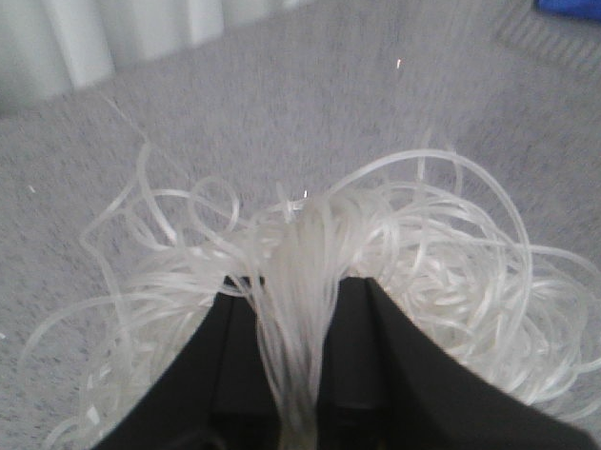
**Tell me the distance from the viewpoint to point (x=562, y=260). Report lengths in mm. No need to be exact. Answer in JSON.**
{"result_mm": 346}

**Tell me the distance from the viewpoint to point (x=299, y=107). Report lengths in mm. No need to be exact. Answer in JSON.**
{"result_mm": 434}

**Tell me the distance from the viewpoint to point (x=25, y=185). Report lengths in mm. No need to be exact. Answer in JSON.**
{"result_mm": 352}

